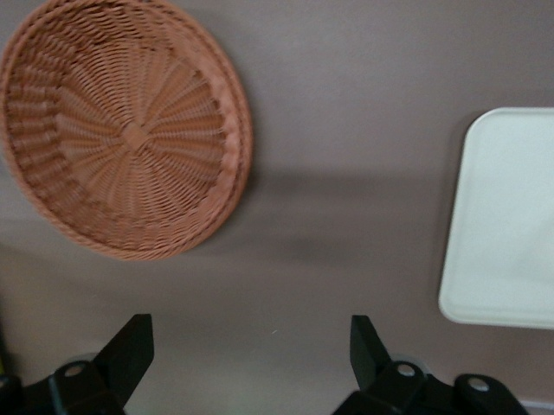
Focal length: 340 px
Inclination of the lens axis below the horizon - 72°
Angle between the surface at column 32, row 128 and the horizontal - 56°
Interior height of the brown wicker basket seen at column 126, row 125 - 0.04 meters
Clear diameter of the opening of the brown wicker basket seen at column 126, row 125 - 0.27 meters
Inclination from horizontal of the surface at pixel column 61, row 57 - 51°
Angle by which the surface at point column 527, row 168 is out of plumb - 90°
